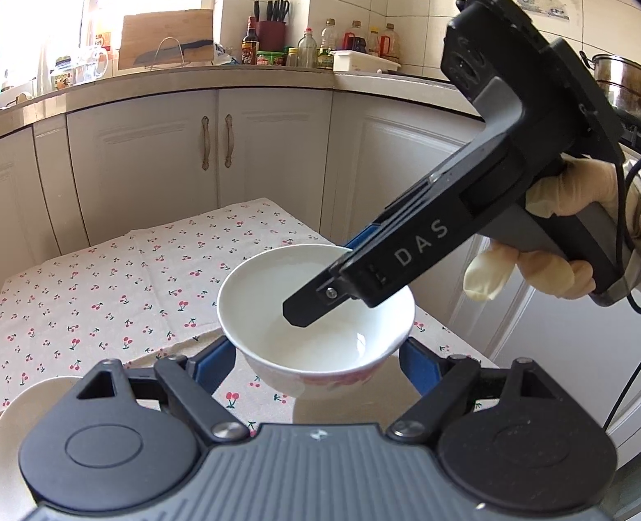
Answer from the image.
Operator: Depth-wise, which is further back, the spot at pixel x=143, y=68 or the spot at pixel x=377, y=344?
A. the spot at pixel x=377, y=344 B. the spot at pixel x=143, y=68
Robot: B
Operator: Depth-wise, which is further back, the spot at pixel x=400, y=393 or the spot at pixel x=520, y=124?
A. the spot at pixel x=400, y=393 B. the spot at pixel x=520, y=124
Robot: A
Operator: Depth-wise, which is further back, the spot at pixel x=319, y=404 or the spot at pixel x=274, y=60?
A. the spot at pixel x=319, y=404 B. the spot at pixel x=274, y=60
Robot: B
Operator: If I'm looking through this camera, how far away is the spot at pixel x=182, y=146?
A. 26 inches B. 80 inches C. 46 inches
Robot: A
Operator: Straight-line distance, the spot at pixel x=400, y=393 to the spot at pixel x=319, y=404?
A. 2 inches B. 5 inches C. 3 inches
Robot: C
